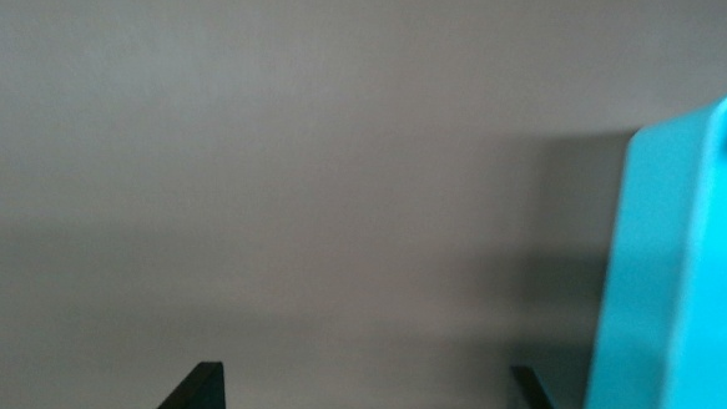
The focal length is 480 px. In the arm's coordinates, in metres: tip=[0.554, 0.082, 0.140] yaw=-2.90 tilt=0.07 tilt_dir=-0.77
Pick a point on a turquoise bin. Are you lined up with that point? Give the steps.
Turquoise bin: pixel (693, 374)
Where the gripper would land: (391, 279)
Gap right in the image ≈ 0.195 m
Gap up in the image ≈ -0.065 m
Image right, in the arm's axes = (cos(yaw), sin(yaw)) = (cos(-2.90), sin(-2.90)) = (-0.971, -0.239)
Image up, in the arm's axes = (-sin(yaw), cos(yaw)) = (0.239, -0.971)
Move = gap right × image right + gap up × image up = 0.195 × (-0.971, -0.239) + (-0.065) × (0.239, -0.971) = (-0.205, 0.017) m
Target = tip + move = (0.554, 0.082) + (-0.205, 0.017) = (0.349, 0.099) m
Length of the move = √((-0.205)² + 0.017²) = 0.206 m
Lined up (within 0.02 m)? 0.206 ≥ 0.02, so no
